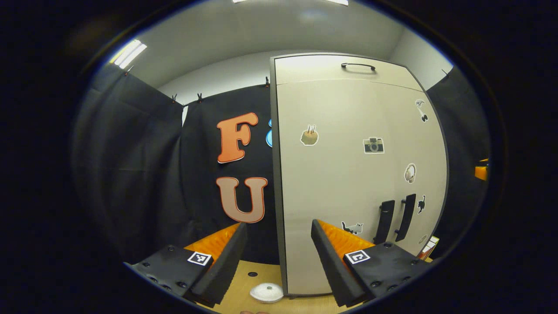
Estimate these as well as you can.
Operator: Estimate how far from the lens the shoe cabinet at (348, 174) is.
Robot: 290mm
Operator: Which has the lower depth value, the surface at (225, 90) or the surface at (270, 204)?
Robot: the surface at (270, 204)
Operator: Am I right that the surface at (330, 125) is closer to the camera than the surface at (244, 90), or not? Answer yes or no.
Robot: yes
